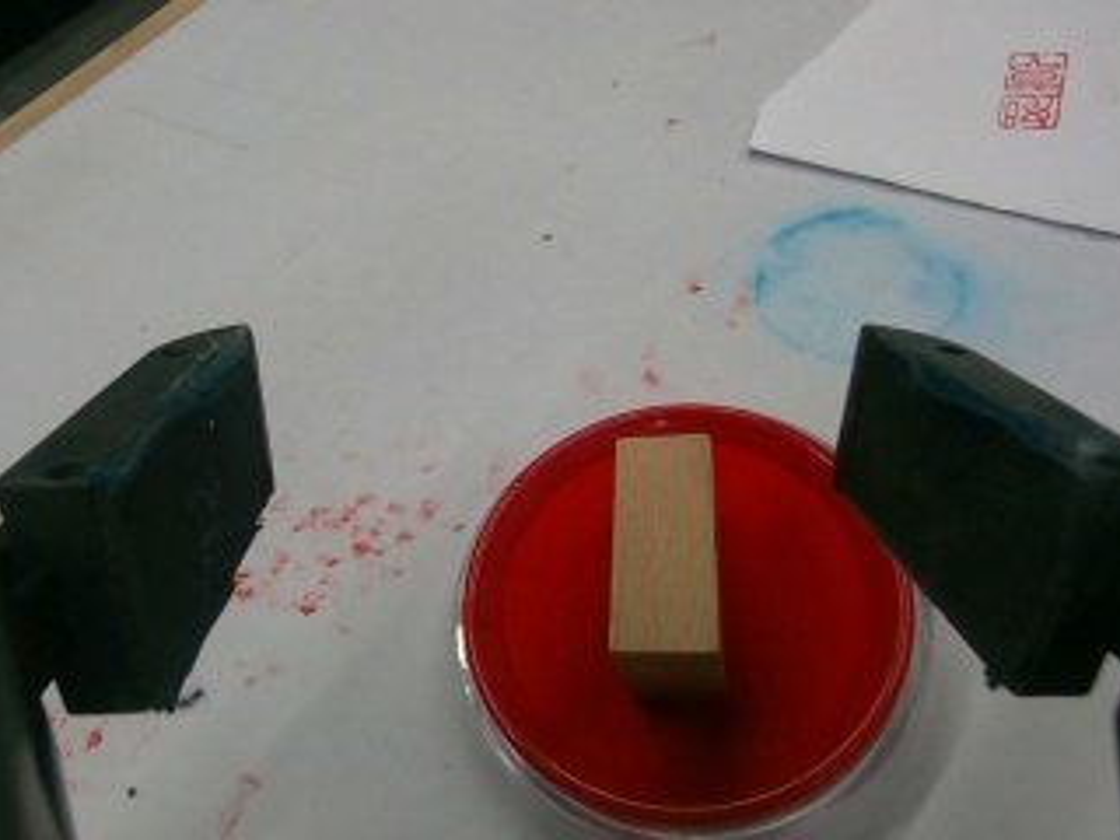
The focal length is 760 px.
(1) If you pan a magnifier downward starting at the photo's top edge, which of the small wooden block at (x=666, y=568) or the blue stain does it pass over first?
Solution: The blue stain.
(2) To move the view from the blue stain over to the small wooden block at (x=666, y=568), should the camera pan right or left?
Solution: Left.
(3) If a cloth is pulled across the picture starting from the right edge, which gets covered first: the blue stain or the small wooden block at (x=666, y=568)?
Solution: The blue stain.
